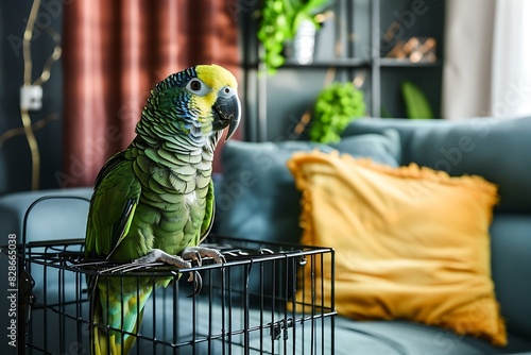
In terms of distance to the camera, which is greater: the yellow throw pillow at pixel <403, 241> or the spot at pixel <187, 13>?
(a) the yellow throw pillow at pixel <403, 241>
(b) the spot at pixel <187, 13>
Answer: b
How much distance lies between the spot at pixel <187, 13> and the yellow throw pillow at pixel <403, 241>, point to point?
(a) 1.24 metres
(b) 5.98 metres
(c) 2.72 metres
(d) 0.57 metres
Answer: a
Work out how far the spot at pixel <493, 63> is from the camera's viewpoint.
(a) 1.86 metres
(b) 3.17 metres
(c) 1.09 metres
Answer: b
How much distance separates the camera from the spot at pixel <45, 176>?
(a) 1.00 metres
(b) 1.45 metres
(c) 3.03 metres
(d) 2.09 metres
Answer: c
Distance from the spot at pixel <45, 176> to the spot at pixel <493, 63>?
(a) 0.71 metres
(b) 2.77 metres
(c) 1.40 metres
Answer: c
